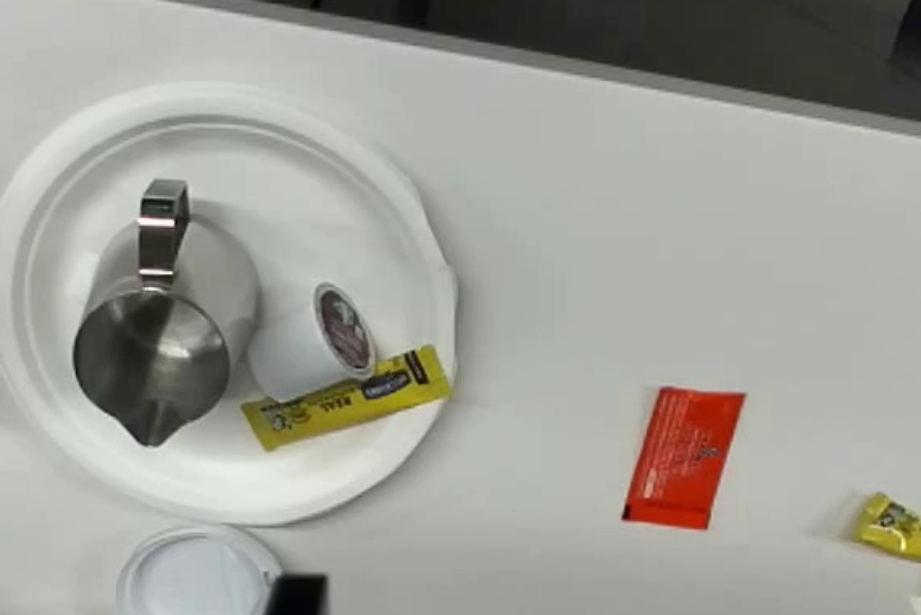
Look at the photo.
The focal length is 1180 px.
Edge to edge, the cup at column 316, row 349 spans 0.04 metres.
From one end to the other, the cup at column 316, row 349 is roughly 0.06 metres.
